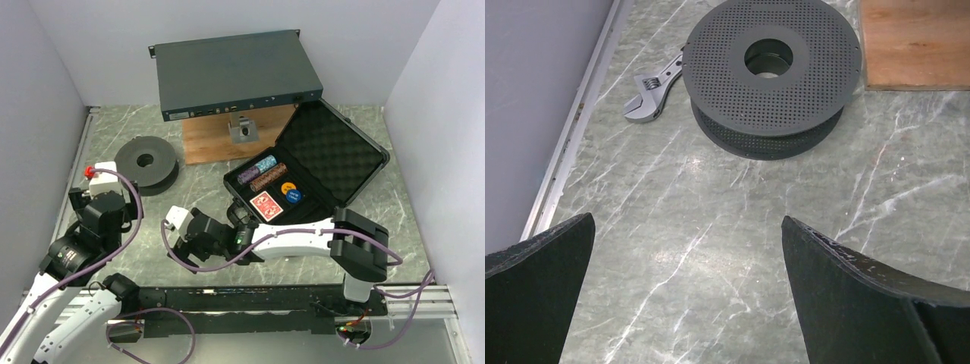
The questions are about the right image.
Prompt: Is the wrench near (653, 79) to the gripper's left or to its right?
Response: Left, I think.

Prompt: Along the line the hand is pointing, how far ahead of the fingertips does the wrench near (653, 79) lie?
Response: Looks like 30.9 cm.

